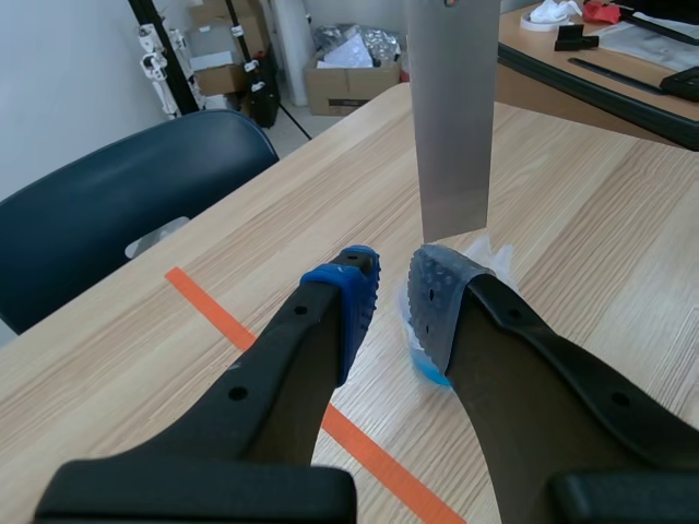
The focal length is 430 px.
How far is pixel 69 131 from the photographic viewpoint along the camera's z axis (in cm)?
153.9

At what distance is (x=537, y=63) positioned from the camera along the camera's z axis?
738mm

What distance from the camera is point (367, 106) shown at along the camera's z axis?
73.4cm

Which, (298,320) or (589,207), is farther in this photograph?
(589,207)

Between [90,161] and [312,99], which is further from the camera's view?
[312,99]

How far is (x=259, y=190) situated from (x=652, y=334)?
493 mm

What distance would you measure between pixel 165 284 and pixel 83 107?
1.441 m

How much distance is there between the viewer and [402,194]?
0.559 m

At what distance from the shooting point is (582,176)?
0.535m

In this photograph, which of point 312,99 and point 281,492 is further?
point 312,99

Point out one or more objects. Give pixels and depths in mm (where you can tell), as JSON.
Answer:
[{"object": "beaker", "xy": [493, 257]}, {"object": "plate", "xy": [450, 119], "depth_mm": 251}]

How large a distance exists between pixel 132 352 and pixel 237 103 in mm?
2022

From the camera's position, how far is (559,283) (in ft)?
1.415

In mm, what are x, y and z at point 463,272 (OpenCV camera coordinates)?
(31, 1, 120)

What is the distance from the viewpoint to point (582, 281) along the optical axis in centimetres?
42.8

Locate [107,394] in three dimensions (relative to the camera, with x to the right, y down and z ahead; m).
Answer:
(-0.240, 0.123, 0.417)

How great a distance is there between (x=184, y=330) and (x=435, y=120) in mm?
344

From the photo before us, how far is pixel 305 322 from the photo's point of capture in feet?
0.319
